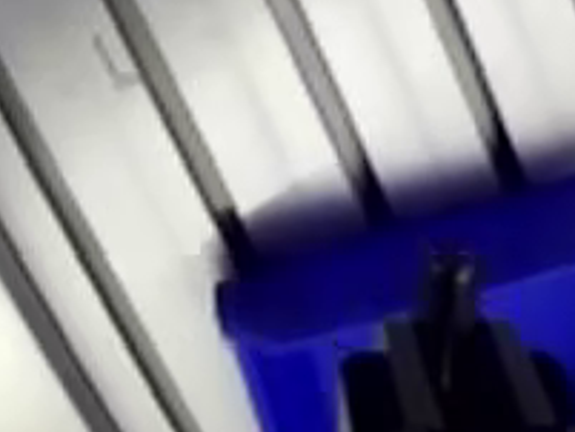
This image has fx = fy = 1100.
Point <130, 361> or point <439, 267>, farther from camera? point <130, 361>
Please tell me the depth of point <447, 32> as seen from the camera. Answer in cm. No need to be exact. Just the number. 38
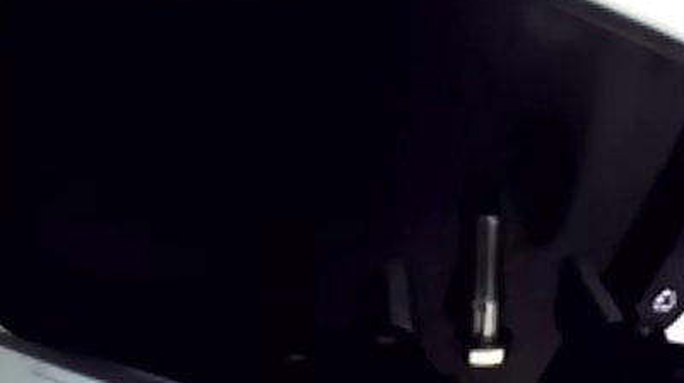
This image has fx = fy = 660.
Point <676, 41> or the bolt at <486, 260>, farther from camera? bolt at <486, 260>
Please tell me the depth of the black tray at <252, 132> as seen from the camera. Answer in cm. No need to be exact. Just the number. 17
